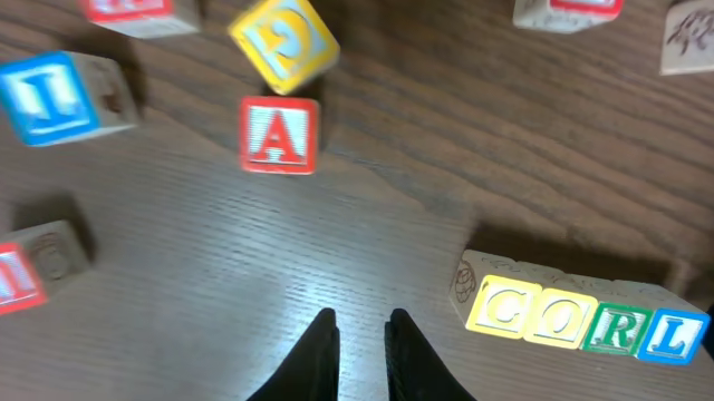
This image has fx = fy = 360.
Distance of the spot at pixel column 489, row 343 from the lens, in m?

Roughly 0.213 m.

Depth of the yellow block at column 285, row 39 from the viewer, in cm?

13.6 cm or so.

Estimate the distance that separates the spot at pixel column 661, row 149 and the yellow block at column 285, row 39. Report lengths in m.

Close to 0.195 m.

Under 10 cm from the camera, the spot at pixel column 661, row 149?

no

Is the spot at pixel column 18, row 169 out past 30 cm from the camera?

no

